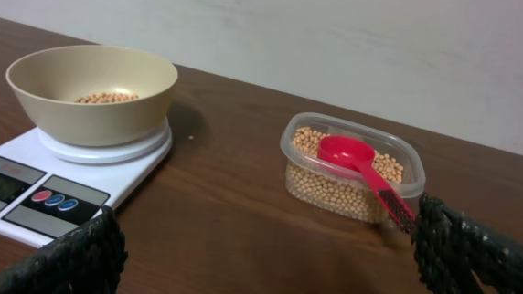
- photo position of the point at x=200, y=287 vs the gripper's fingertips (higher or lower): Lower.
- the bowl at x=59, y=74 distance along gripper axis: 28.3 centimeters.
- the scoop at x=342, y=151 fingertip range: 27.7 centimeters.
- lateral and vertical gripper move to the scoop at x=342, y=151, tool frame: 9.5 centimeters to the right; 10.1 centimeters down.
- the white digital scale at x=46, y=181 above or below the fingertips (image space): Above.
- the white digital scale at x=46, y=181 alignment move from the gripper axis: 21.0 centimeters to the left; 9.5 centimeters down.
